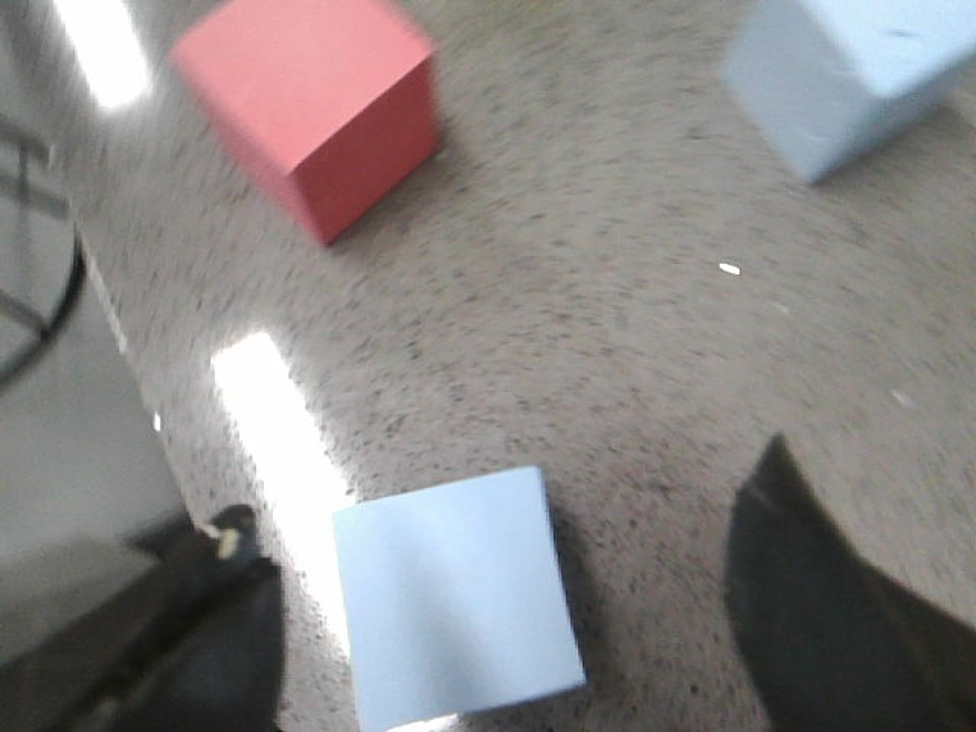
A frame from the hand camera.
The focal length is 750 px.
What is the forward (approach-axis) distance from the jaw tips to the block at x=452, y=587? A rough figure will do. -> 6 centimeters.
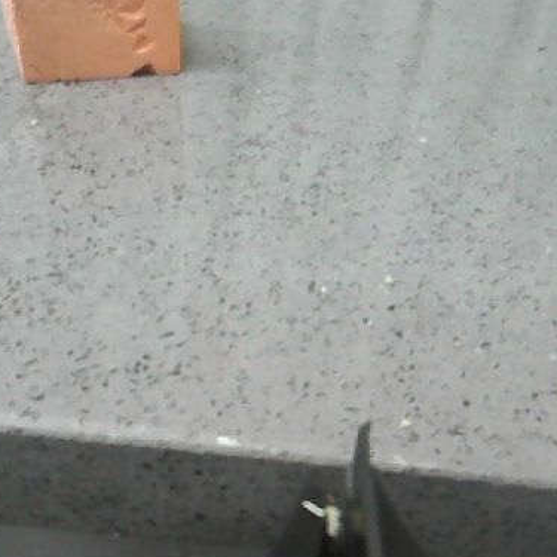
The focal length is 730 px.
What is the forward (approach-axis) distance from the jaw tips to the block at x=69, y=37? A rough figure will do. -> 21 centimeters.
